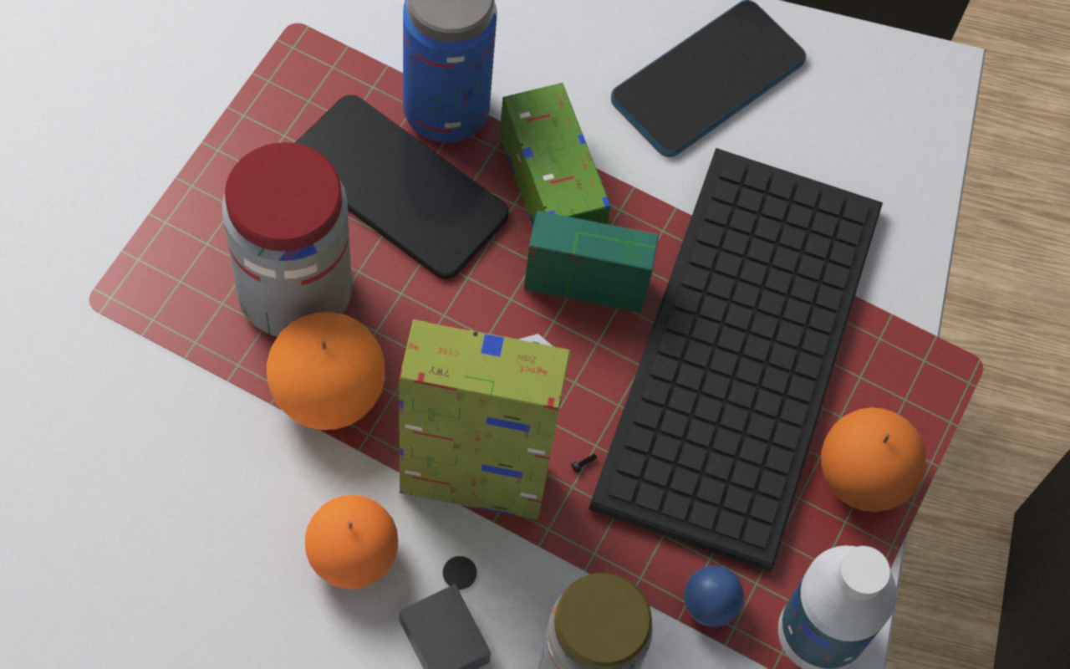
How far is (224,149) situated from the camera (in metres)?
1.367

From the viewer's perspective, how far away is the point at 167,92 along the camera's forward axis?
1386 mm

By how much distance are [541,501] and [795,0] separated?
709 millimetres

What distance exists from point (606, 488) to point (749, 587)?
117mm

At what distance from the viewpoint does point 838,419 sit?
4.280 feet

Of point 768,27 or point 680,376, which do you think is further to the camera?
point 768,27

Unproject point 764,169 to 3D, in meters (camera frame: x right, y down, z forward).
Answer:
(0.170, -0.122, 1.373)

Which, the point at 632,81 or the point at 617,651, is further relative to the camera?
the point at 632,81

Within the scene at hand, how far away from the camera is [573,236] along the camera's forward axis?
1277 mm

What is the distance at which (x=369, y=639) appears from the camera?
3.987ft

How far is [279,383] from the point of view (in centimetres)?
122.8

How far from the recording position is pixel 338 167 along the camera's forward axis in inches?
53.42

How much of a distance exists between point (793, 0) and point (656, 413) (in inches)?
24.06

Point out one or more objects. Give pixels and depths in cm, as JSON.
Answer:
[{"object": "bolt", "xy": [583, 462], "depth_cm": 127.2}, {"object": "coin", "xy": [460, 572], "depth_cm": 123.7}]

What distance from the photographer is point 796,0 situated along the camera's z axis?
173.9 centimetres

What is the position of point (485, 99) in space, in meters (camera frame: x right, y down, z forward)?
(-0.036, -0.171, 1.351)

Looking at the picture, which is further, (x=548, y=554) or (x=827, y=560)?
(x=548, y=554)

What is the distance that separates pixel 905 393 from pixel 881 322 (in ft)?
0.188
